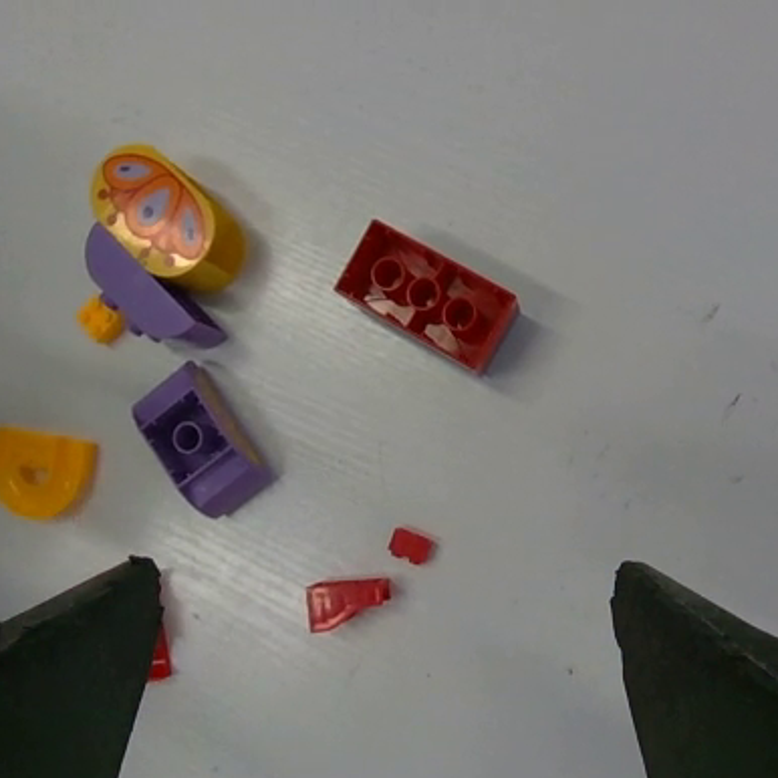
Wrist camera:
1. Quick one: fingertip distance to the purple brick at (x=160, y=313)?
That's about 21.5 centimeters.
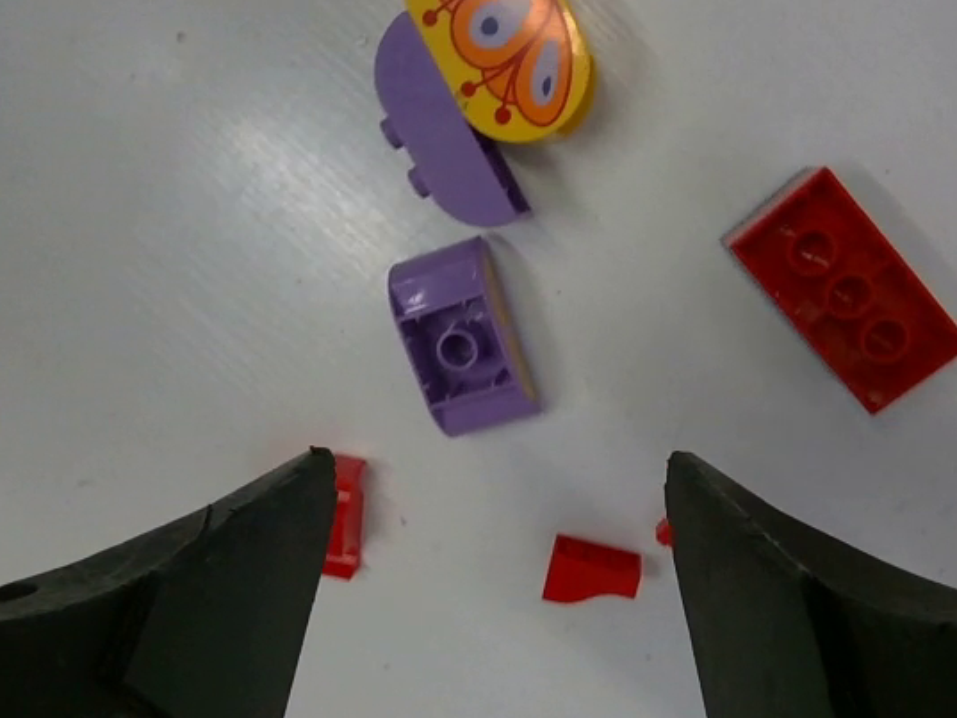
2. Quick one: fingertip distance to the purple plastic lego brick at (x=462, y=170)?
That's about 9.1 centimeters.
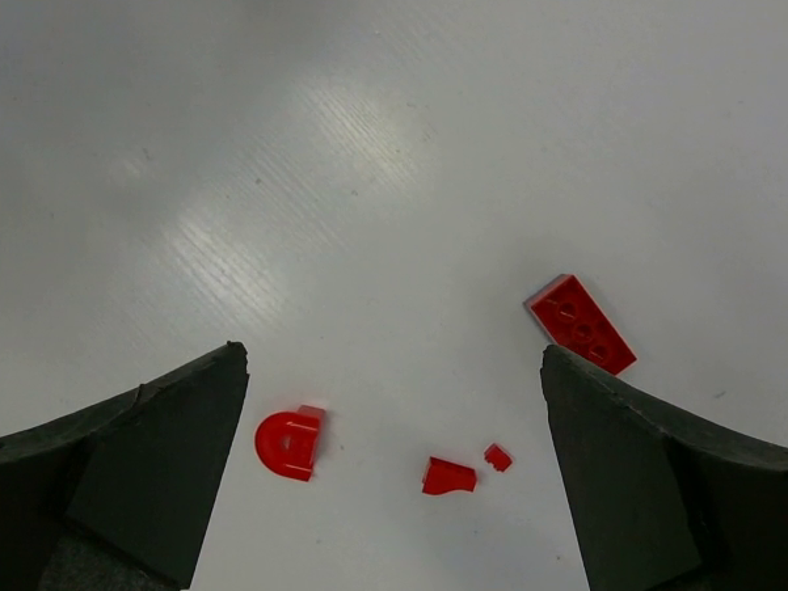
3. Quick one: fingertip distance to the small red lego at (x=445, y=477)?
That's about 20.7 centimeters.
